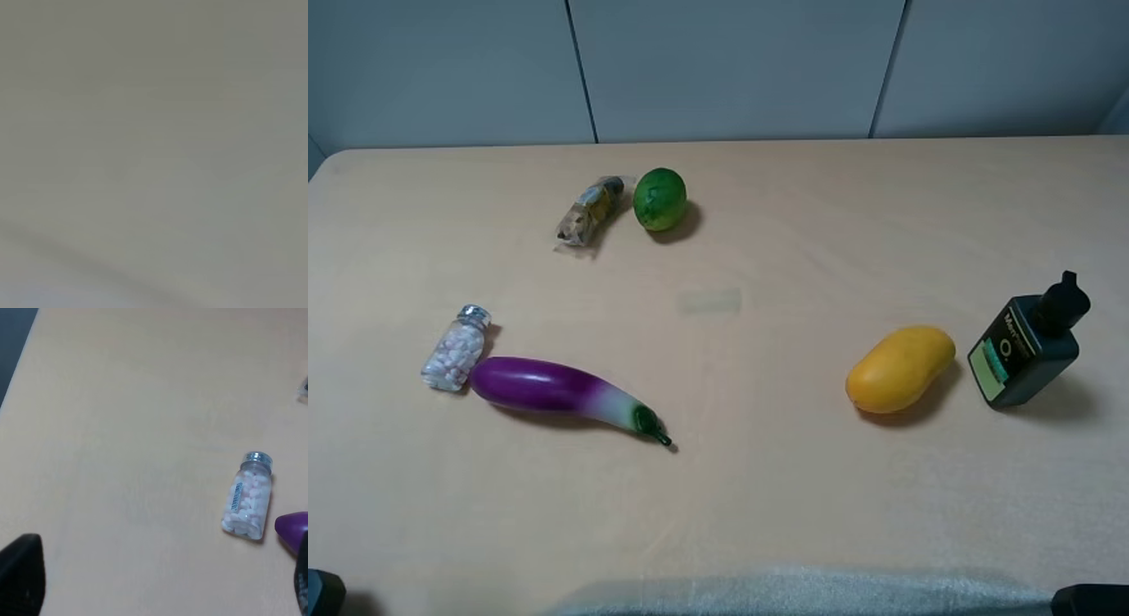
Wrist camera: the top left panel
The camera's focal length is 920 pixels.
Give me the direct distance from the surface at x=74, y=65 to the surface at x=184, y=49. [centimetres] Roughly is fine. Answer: roughly 7 centimetres
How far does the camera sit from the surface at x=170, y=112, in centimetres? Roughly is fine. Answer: It's about 52 centimetres away.
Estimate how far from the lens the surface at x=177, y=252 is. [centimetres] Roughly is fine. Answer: Somewhere near 48 centimetres.
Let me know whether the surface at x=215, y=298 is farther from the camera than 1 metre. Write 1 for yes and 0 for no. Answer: 0
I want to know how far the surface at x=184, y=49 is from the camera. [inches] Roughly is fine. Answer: That's 21 inches.
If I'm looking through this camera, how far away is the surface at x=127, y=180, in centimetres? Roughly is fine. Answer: That's 50 centimetres.
